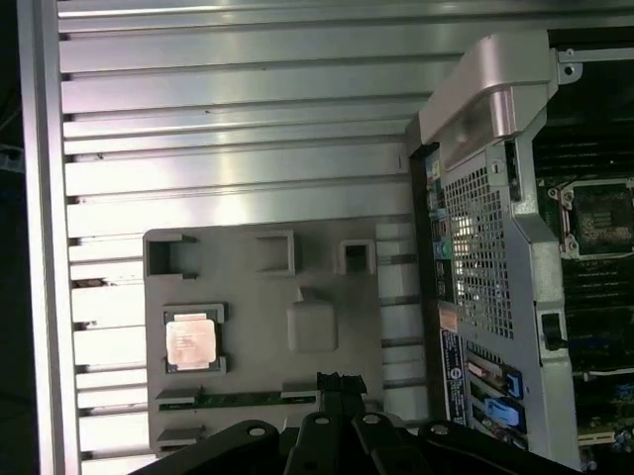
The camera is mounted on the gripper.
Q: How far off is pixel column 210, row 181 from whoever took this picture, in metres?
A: 0.37
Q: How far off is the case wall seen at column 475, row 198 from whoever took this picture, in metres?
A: 0.27
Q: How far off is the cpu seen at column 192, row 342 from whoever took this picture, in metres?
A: 0.35
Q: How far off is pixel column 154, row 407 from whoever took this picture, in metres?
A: 0.36
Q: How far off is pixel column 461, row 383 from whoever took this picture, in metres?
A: 0.36
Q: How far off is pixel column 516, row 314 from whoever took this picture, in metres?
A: 0.23
